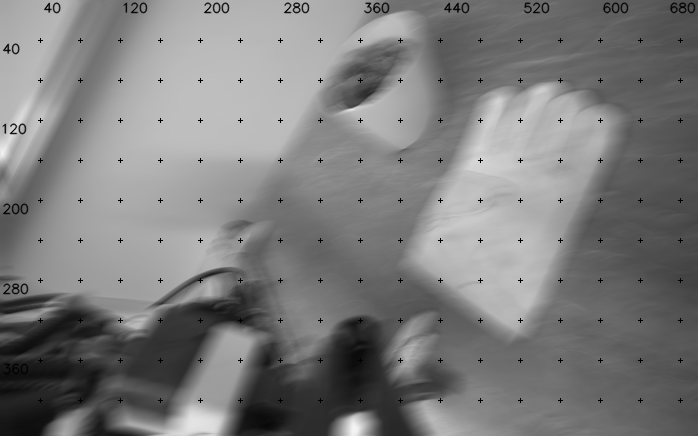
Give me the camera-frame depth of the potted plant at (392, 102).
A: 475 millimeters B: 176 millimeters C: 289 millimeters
C: 289 millimeters
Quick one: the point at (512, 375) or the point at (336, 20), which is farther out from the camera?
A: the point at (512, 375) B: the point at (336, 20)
B: the point at (336, 20)
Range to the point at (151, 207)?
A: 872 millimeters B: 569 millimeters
B: 569 millimeters
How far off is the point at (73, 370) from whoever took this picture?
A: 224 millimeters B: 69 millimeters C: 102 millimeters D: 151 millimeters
C: 102 millimeters
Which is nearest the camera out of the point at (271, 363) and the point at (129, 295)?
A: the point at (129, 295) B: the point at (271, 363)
B: the point at (271, 363)
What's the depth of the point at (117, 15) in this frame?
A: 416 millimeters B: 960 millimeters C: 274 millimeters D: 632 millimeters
A: 416 millimeters
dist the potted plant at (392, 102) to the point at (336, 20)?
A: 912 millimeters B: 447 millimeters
B: 447 millimeters
